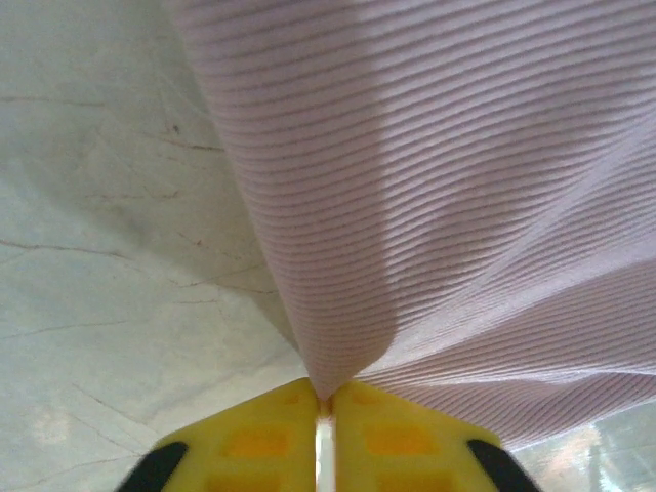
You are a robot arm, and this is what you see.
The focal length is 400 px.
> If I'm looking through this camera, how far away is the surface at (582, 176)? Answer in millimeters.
72 millimeters
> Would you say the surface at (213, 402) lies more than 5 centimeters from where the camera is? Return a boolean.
true
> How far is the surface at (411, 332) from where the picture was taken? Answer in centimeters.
8.7 centimeters
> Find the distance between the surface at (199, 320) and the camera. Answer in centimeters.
8.5 centimeters
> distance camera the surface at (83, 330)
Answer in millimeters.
80 millimeters
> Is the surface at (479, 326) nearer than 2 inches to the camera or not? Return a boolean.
false
